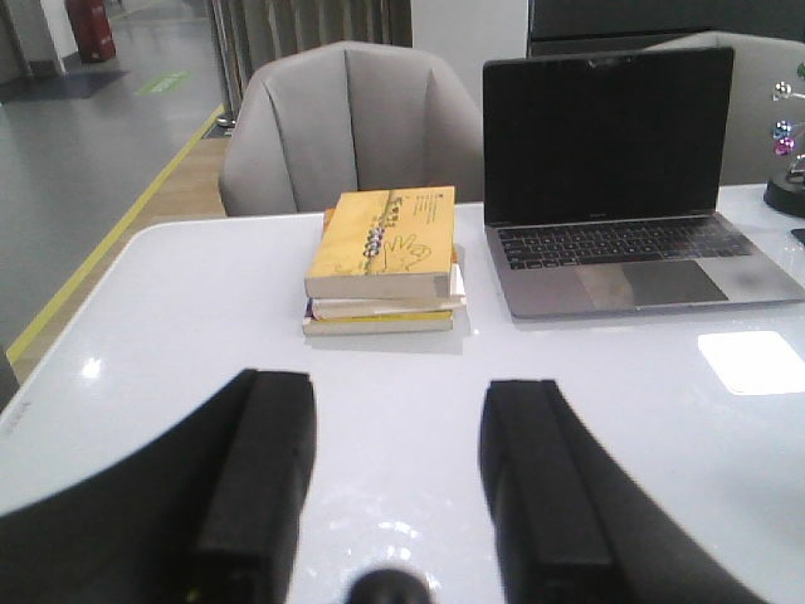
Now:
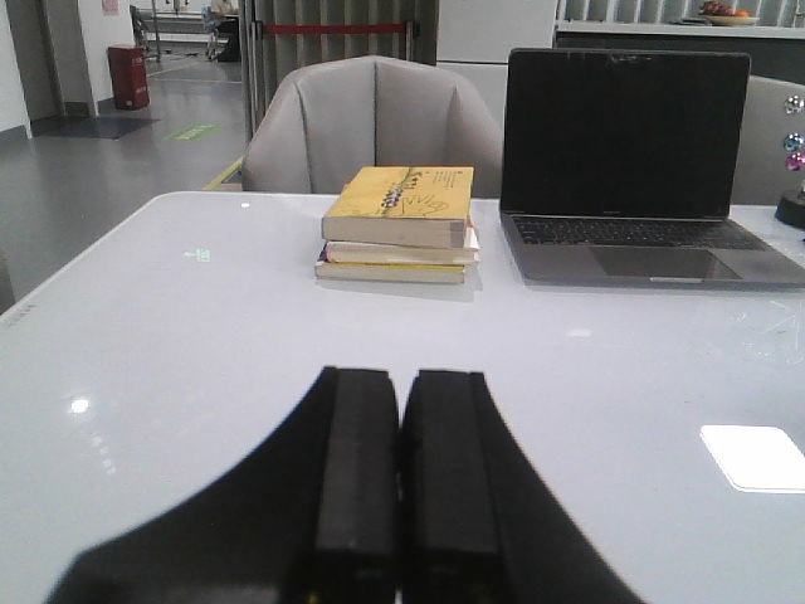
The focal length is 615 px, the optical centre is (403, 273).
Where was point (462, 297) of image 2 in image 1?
[452, 348]
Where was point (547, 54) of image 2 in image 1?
[523, 65]
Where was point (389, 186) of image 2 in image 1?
[370, 224]
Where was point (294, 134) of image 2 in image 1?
[269, 135]
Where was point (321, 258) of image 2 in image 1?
[308, 315]
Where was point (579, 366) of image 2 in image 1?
hidden
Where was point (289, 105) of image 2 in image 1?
[260, 106]
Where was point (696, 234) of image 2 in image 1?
[683, 239]
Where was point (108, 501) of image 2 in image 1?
out of view
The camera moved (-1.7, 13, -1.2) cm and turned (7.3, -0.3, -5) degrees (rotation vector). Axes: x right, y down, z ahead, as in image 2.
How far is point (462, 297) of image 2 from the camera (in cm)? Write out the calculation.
Match in image 1: (452, 348)
Lens distortion: small
Without the rotation = (452, 348) rotated by (-7.3, 0.3, 5) degrees = (446, 433)
Disparity in y = 433 − 297 = 136 px
Pixels from centre = 433 − 273 = 160 px
Depth = (focal length × move down − pixels from centre × move ahead) / disparity = (615 × 13 − 160 × (-1.2)) / 136 = (7995 − (-192)) / 136 = 8187 / 136 = 60.2 cm
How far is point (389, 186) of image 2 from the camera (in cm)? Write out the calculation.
Match in image 1: (370, 224)
Lens distortion: small
Without the rotation = (370, 224) rotated by (-7.3, 0.3, 5) degrees = (374, 300)
Disparity in y = 300 − 186 = 114 px
Pixels from centre = 300 − 273 = 27 px
Depth = (focal length × move down − pixels from centre × move ahead) / disparity = (615 × 13 − 27 × (-1.2)) / 114 = (7995 − (-32.4)) / 114 = 8027.4 / 114 = 70.4 cm
